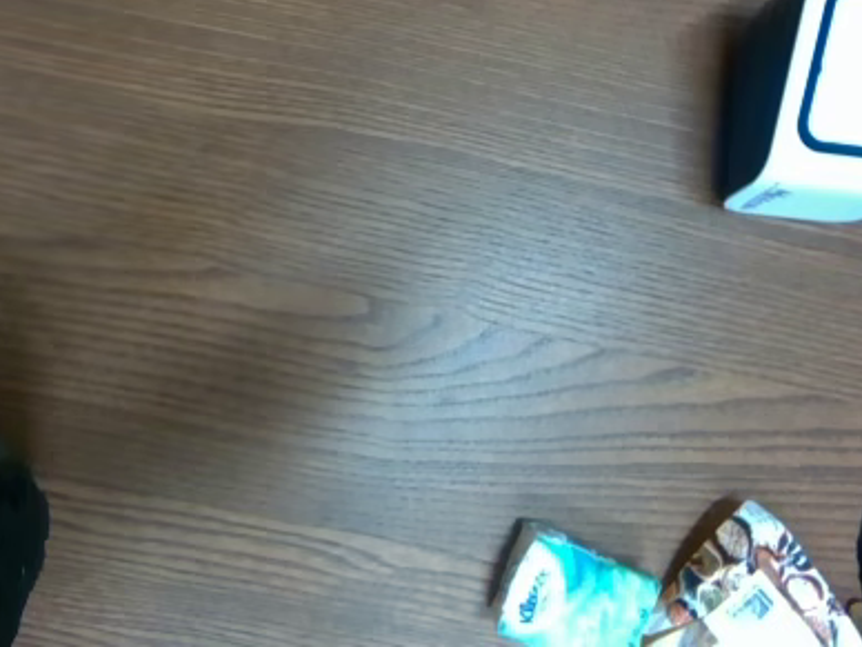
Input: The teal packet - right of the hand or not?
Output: Yes.
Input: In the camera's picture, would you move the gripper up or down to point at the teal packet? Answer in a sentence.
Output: It's down.
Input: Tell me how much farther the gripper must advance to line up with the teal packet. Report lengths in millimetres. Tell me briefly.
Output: Roughly 175 mm ahead of the tips.
